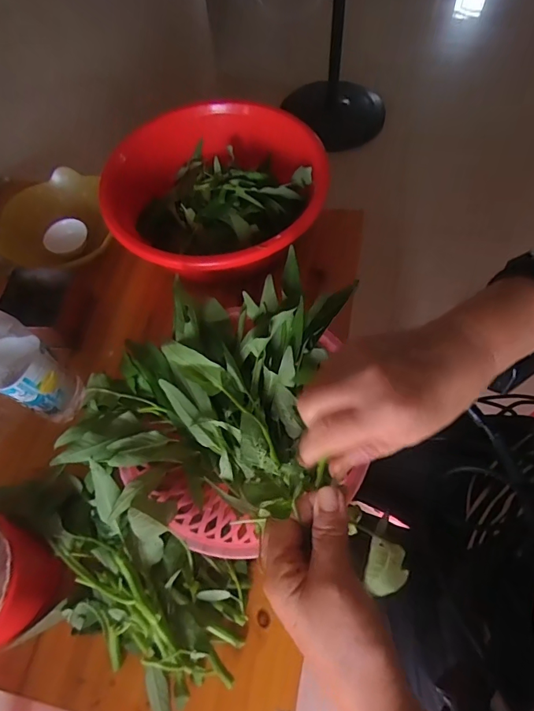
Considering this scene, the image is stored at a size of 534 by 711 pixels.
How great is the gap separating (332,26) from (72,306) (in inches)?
52.98

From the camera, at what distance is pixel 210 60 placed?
1595mm

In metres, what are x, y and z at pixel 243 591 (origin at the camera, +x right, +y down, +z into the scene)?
(-0.024, 0.238, 0.431)

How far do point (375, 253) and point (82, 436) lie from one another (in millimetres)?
1776

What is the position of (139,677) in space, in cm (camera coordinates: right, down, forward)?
(-12.4, 31.4, 41.5)

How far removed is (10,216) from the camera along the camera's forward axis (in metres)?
0.61

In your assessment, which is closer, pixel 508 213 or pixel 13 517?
pixel 13 517

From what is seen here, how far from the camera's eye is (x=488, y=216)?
77.15 inches

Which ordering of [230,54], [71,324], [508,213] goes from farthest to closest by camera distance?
[508,213] > [230,54] > [71,324]

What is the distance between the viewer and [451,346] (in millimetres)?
277

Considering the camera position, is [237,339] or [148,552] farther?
[237,339]

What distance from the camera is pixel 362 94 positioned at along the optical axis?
158.4 cm

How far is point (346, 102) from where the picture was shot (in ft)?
5.22

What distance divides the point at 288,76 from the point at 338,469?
5.758ft

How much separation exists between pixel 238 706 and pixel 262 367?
320mm

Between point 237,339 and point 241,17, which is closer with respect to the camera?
point 237,339

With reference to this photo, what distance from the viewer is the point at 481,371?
0.27m

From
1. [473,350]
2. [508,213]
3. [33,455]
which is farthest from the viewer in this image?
[508,213]

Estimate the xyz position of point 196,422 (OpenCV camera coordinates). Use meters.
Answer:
(-0.072, 0.068, 0.437)

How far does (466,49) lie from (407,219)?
72.1cm

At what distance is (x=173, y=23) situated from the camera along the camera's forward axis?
140.0 centimetres

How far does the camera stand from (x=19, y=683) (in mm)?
416

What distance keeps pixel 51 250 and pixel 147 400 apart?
322 mm
